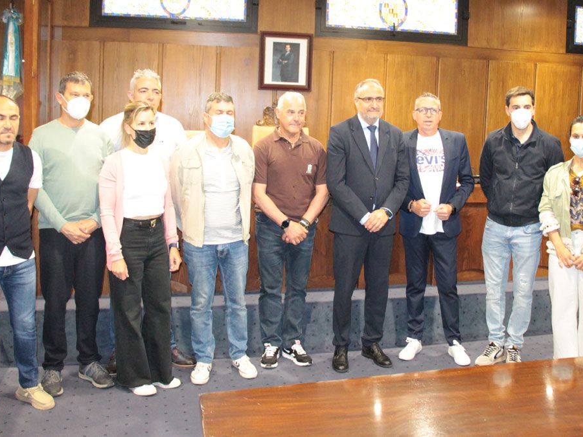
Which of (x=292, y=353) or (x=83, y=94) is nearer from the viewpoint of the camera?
(x=83, y=94)

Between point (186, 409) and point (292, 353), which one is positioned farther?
point (292, 353)

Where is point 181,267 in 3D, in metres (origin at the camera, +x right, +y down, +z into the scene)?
(-0.70, 0.31, 4.20)

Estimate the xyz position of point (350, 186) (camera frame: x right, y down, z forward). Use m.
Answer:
(0.32, -0.17, 3.56)

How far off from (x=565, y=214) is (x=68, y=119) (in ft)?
8.20

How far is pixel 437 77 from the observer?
6839mm

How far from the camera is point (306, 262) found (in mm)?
3667

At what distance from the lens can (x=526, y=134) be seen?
3.48 metres

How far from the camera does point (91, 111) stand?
21.0 ft

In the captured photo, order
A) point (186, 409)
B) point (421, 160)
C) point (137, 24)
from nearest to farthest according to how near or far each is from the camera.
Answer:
point (186, 409)
point (421, 160)
point (137, 24)

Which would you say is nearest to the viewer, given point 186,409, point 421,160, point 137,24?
point 186,409

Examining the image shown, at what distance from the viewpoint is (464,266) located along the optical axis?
458 cm

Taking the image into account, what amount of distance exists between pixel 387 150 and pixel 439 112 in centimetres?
43

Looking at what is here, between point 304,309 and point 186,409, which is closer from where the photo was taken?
point 186,409

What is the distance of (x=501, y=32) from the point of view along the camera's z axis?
22.7 feet

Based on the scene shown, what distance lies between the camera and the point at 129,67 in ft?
21.0

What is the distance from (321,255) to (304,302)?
28.9 inches

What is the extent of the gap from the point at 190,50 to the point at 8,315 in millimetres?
3592

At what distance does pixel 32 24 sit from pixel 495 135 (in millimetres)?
3392

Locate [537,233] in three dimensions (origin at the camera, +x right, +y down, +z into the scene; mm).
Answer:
(1341, 81, 3478)

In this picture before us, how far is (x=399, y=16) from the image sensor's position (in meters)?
6.70

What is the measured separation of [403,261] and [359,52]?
291 cm

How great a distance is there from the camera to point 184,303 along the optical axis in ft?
12.9
